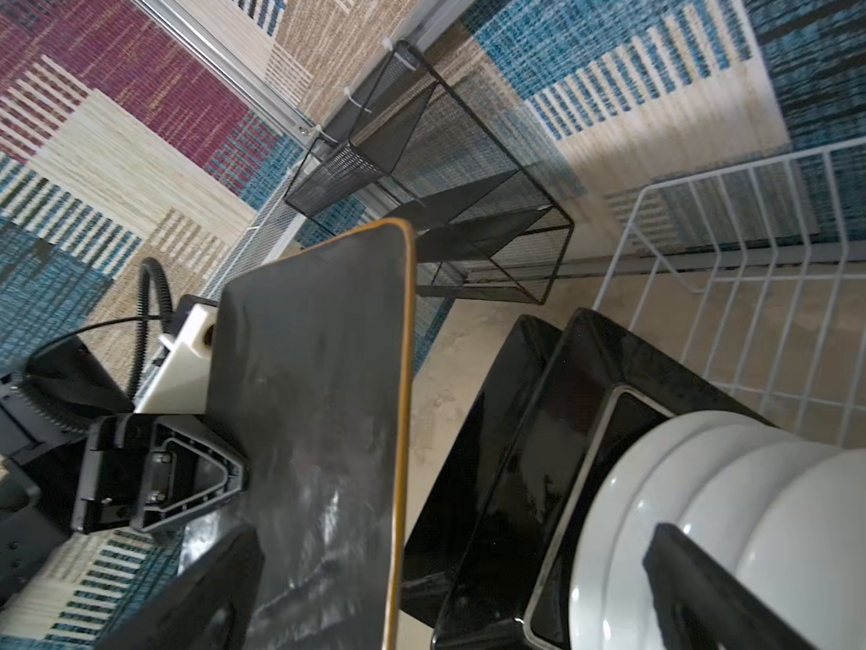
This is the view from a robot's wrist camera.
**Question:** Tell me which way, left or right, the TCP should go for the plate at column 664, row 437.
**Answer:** right

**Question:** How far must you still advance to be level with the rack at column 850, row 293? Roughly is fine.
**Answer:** ~258 mm

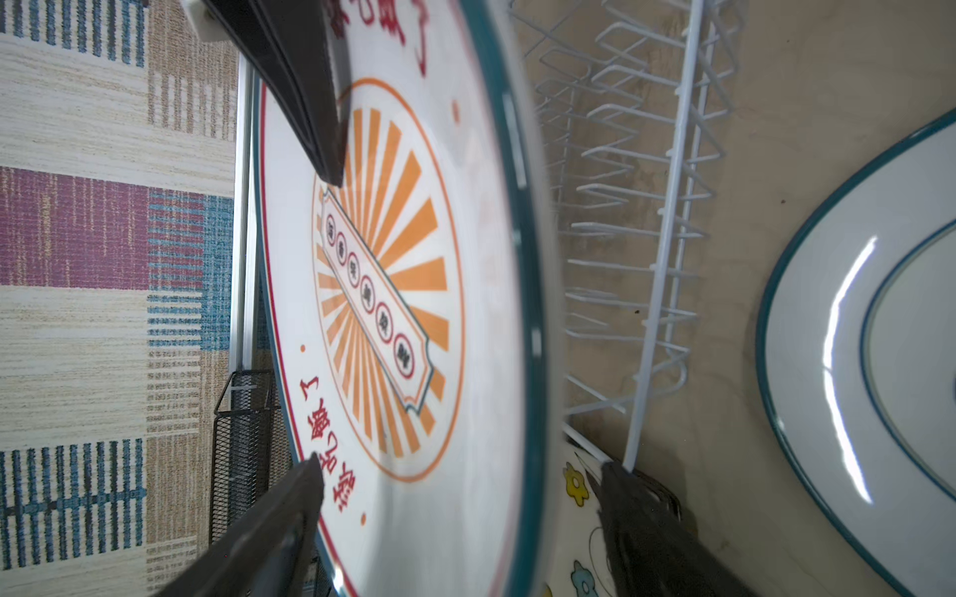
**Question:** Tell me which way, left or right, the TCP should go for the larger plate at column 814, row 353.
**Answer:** right

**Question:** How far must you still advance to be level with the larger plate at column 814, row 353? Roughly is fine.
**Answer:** ~75 mm

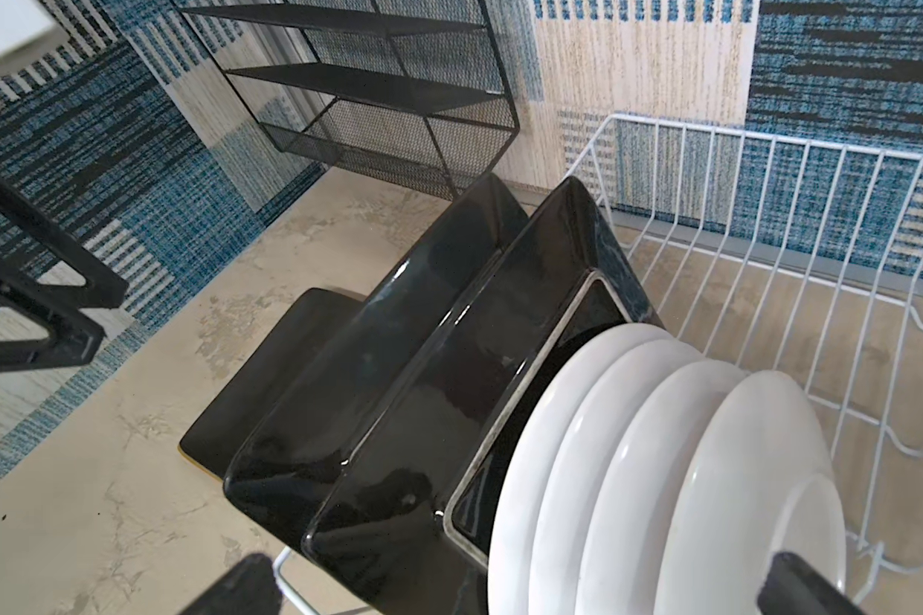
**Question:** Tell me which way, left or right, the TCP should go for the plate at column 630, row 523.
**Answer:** right

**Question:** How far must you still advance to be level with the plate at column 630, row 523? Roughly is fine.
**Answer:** ~81 mm

